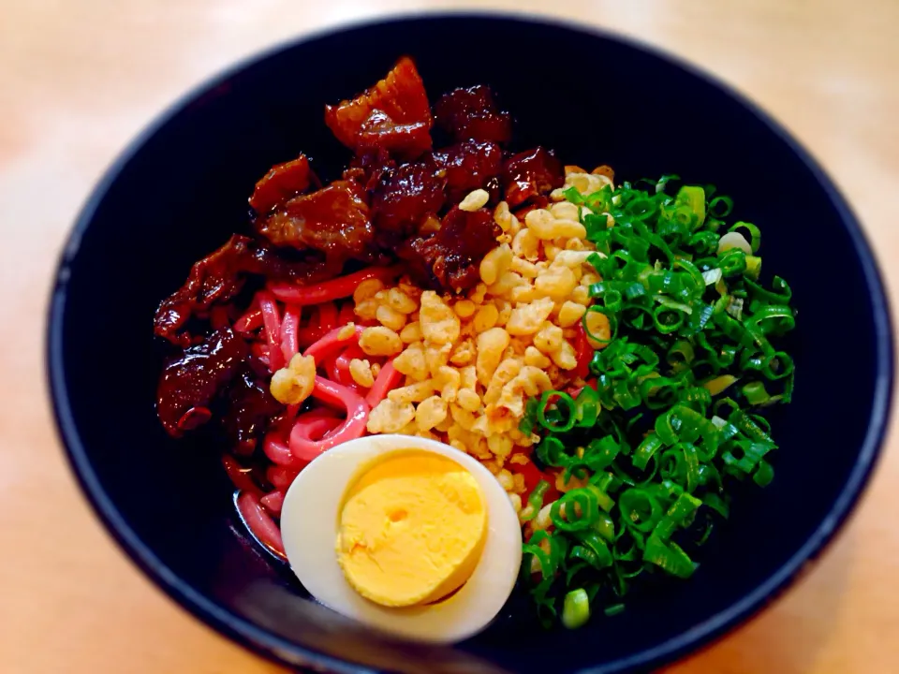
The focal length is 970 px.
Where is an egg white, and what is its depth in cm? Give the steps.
Location: (322, 538)
Edge pixels: (285, 499), (509, 591)
Apparent size = √((509 - 285)² + (591 - 499)²) = 242 px
Real size ≈ 5.0 cm
Distance = focal length · real size / apparent size = 970 · 5.0 / 242 = 20.0 cm
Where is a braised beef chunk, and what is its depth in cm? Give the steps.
Location: (230, 281)
Edge pixels: (154, 318), (320, 253)
Apparent size = √((320 - 154)² + (318 - 253)²) = 178 px
Real size ≈ 4.1 cm
Distance = focal length · real size / apparent size = 970 · 4.1 / 178 = 22.3 cm
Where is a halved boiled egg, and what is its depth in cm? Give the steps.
Location: (403, 536)
Edge pixels: (287, 493), (515, 578)
Apparent size = √((515 - 287)² + (578 - 493)²) = 243 px
Real size ≈ 4.9 cm
Distance = focal length · real size / apparent size = 970 · 4.9 / 243 = 19.6 cm
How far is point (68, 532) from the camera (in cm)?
21.3
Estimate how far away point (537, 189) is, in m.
0.22
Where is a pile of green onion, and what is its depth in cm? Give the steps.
Location: (656, 397)
Edge pixels: (578, 625), (713, 187)
Apparent size = √((713 - 578)² + (625 - 187)²) = 458 px
Real size ≈ 9.6 cm
Distance = focal length · real size / apparent size = 970 · 9.6 / 458 = 20.3 cm
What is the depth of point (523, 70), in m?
0.22
